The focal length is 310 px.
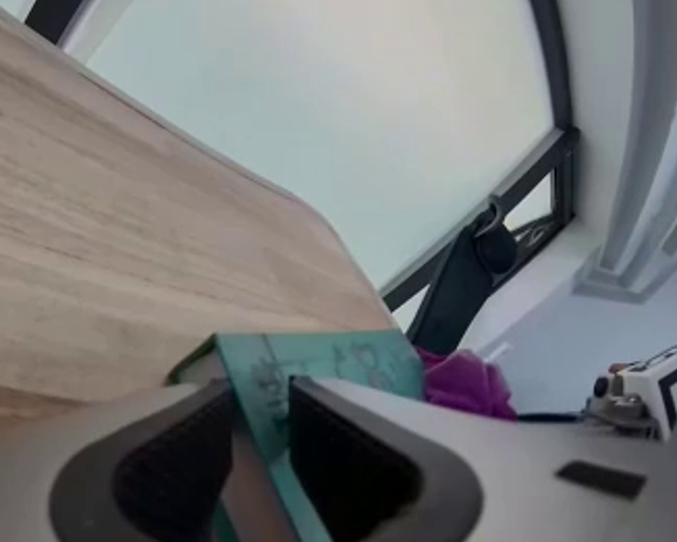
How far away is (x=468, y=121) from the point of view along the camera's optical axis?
1067 millimetres

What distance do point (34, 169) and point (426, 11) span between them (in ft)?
3.205

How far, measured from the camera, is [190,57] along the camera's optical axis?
0.545 meters

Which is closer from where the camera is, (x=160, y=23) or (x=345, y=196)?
(x=160, y=23)

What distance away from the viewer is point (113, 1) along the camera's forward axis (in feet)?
1.245

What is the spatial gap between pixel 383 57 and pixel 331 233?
1.862 feet

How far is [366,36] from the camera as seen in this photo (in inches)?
27.29

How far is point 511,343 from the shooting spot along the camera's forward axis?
64.96 inches

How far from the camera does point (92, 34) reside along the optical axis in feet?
1.319

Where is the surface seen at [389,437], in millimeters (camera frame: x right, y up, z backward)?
(15, -44, -81)

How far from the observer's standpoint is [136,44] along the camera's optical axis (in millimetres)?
467

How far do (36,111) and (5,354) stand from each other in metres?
0.179

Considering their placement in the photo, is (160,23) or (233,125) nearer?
(160,23)

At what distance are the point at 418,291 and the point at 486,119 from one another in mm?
843

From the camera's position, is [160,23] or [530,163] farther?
[530,163]

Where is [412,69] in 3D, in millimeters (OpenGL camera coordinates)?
(242, 573, -822)

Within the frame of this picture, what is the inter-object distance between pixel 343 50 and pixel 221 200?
2.162ft

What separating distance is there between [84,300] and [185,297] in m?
0.062

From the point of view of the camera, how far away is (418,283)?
5.163 feet

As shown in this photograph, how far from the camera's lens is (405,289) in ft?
5.194

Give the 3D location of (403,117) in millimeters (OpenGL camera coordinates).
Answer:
(224, 475, -937)

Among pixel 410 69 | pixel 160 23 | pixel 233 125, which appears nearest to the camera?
pixel 160 23

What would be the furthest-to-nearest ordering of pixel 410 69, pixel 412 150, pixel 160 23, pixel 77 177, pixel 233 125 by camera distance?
pixel 412 150 > pixel 410 69 > pixel 233 125 > pixel 160 23 > pixel 77 177
